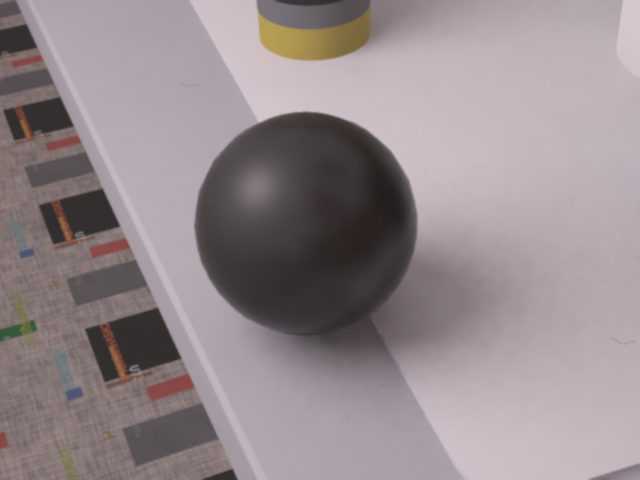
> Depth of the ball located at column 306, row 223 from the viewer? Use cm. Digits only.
30.3
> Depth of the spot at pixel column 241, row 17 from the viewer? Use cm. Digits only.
51.8
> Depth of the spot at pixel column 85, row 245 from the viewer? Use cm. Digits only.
139.6
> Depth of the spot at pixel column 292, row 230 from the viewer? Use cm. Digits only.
30.3
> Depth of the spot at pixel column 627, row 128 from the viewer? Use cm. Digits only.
43.1
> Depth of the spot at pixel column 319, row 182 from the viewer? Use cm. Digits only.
30.5
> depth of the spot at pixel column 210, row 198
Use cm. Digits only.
31.7
